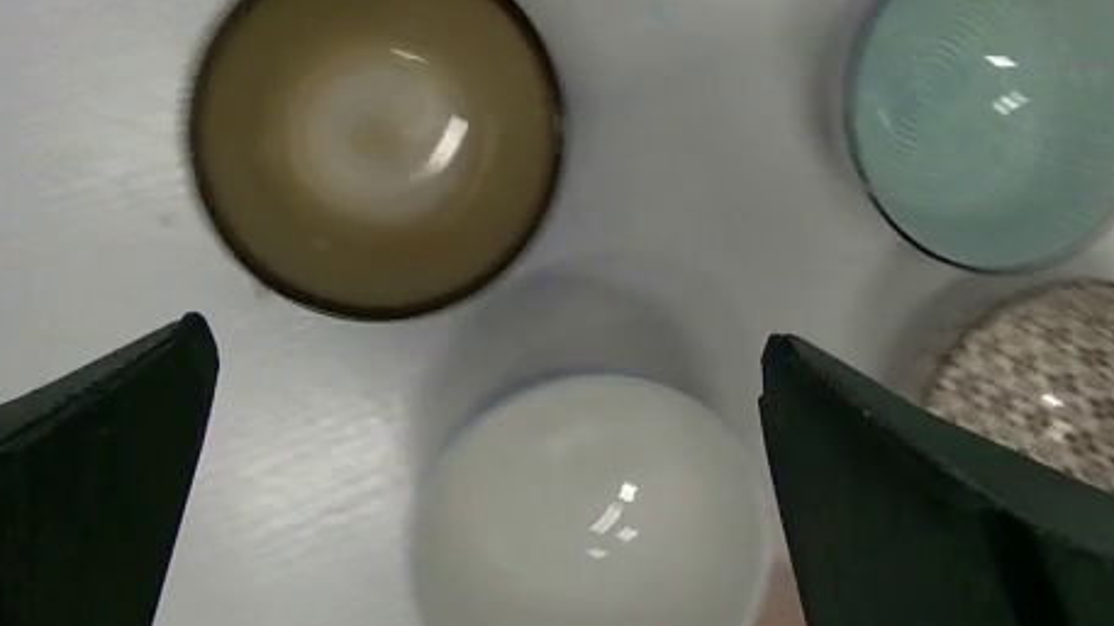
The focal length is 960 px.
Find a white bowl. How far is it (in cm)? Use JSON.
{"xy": [593, 522], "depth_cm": 33.6}
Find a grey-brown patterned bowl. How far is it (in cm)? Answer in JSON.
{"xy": [1081, 376], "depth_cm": 34.6}
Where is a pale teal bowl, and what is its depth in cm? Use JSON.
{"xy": [1005, 74], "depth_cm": 34.6}
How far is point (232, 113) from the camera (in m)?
0.293
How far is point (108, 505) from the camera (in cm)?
11.3
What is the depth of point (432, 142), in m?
0.333
